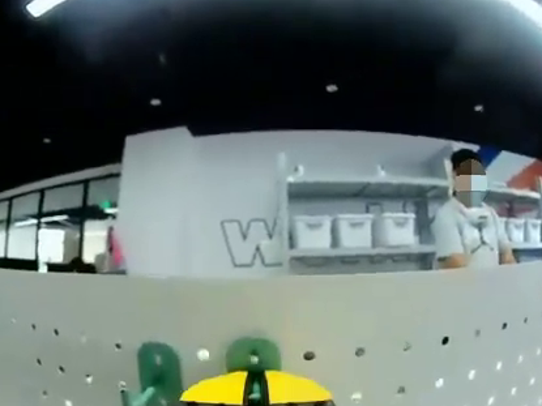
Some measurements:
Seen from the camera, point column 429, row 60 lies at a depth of 1.9 m.
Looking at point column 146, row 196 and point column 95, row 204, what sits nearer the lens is point column 146, row 196.
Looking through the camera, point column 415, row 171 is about 2.7 m away.
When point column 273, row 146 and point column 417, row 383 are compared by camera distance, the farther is point column 273, row 146.
